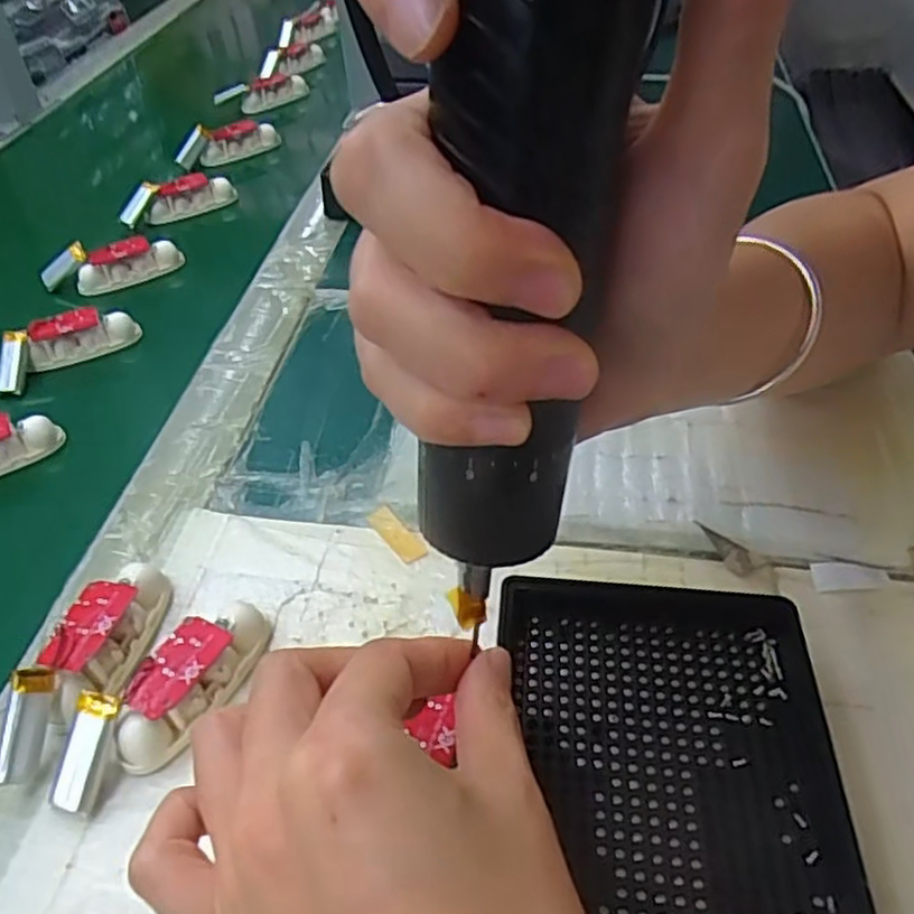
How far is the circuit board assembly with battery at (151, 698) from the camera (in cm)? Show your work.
Edge pixels: (50, 791), (273, 629)
True span ≈ 9.0 cm
Span in pixels = sqrt((273 - 50)^2 + (791 - 629)^2) = 276 px
Focal length ≈ 770 px
Depth = focal length * true span / span in pixels = 770 * 9.0 / 276 = 25.1 cm
